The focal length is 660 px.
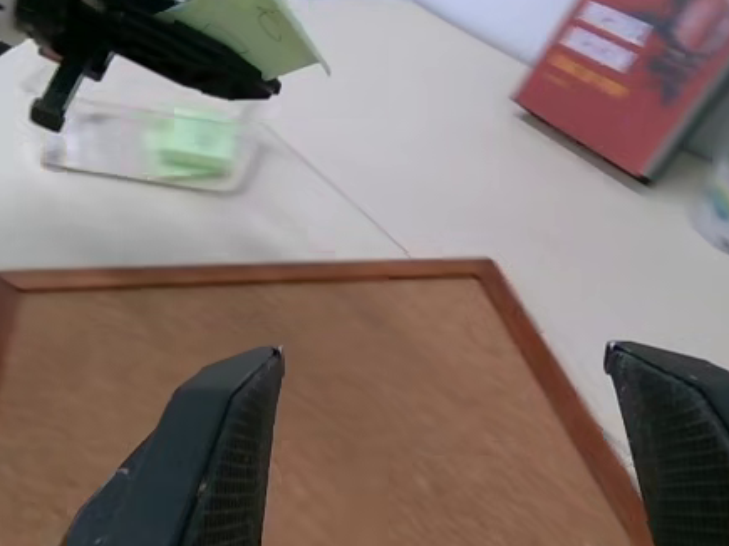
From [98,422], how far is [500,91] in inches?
22.38

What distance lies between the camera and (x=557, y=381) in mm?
338

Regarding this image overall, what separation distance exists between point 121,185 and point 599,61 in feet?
1.42

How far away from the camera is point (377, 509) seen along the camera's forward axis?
26.1 centimetres

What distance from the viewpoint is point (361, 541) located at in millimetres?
248

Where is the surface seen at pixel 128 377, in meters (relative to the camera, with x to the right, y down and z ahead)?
(-0.107, 0.048, 0.297)

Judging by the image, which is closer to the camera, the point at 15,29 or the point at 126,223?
the point at 15,29

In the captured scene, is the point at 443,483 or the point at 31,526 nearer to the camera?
the point at 31,526

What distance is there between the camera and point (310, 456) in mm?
277

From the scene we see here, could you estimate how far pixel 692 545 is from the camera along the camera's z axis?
7.4 centimetres

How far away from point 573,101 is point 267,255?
0.36 metres

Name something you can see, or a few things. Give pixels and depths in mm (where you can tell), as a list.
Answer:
- clear box [148, 144]
- green note [247, 20]: 271 mm

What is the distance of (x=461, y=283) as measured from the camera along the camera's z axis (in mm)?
398

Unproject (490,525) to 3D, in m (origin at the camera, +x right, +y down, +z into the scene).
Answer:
(0.051, 0.103, 0.263)

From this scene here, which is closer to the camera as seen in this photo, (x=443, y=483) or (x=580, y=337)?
(x=443, y=483)

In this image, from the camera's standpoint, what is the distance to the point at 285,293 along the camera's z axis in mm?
365

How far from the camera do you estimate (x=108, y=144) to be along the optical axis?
46.8 cm

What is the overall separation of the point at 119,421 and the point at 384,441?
11.4 centimetres
